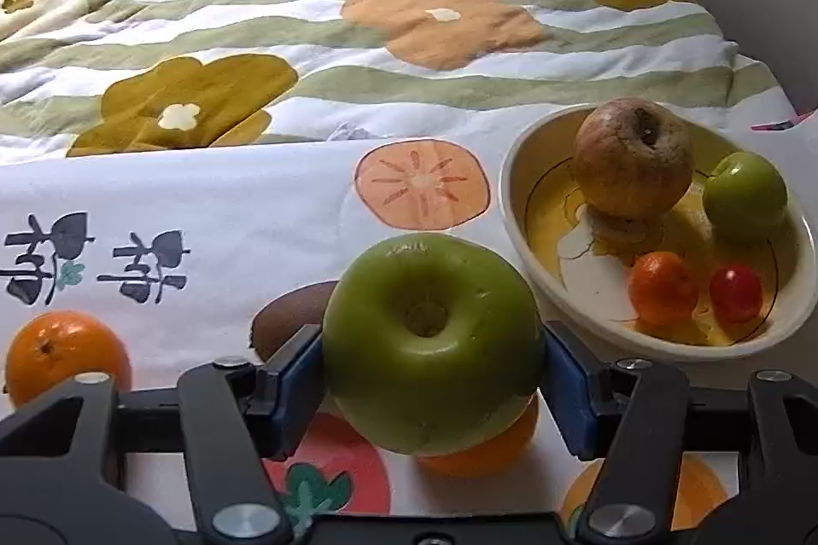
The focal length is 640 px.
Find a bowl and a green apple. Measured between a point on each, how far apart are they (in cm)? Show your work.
Bowl: pixel (575, 258), depth ≈ 35.3 cm
Green apple: pixel (433, 347), depth ≈ 12.4 cm
Difference across the image ≈ 8.0 cm
Depth difference = 35.3 − 12.4 = 22.9 cm
Straight-line distance = √(difference across the image² + depth difference²) = √(8.0² + 22.9²) = 24.3 cm
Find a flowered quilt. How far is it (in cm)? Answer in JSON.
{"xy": [253, 24], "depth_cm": 86.7}
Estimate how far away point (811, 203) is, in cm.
41.5
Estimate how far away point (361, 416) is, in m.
0.127
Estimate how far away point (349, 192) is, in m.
0.385
